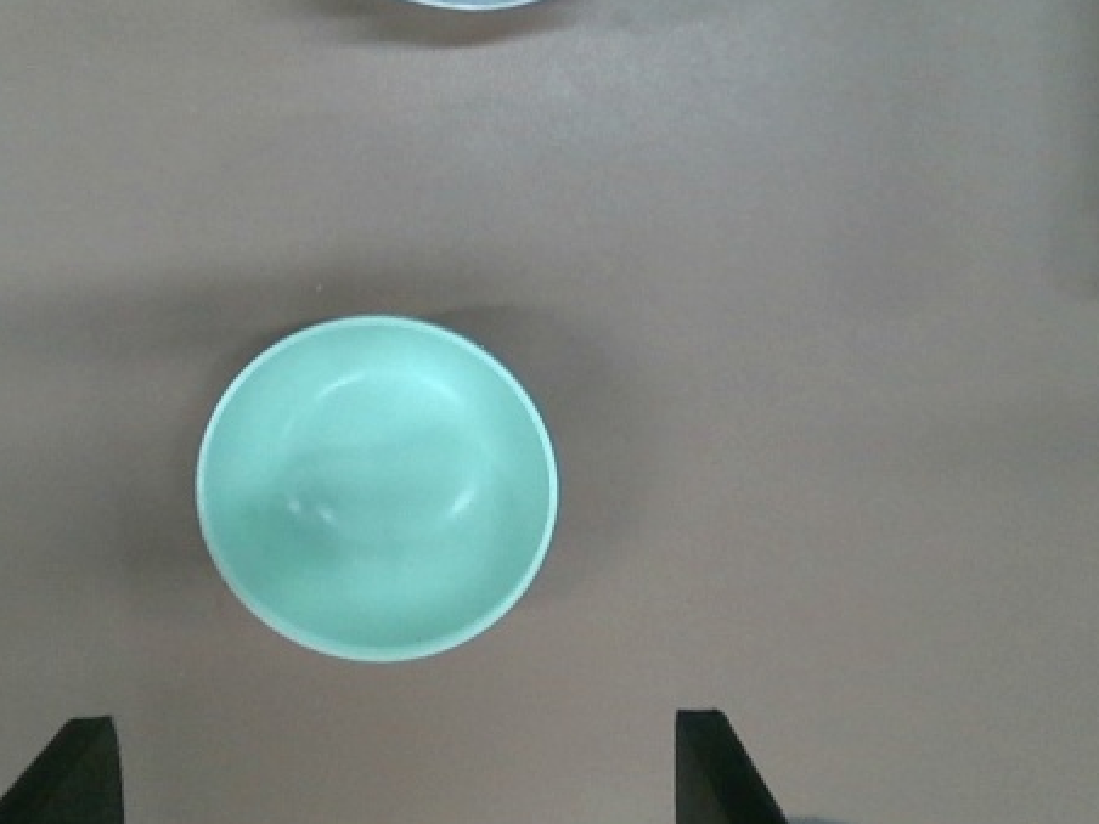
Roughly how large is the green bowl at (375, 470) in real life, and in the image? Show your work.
Real size ≈ 13.6 cm
Edge pixels: (212, 423), (542, 554)
Size in pixels = √((542 - 212)² + (554 - 423)²) = 355 px
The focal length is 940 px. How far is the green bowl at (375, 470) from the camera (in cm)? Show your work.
Depth = focal length × real size / size in pixels = 940 × 13.6 / 355 = 36.0 cm
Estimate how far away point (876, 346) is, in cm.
38.0
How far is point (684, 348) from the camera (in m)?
0.381
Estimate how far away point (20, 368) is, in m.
0.386
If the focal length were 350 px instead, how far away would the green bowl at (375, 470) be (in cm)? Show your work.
Depth = focal length × real size / size in pixels = 350 × 13.6 / 355 = 13.4 cm
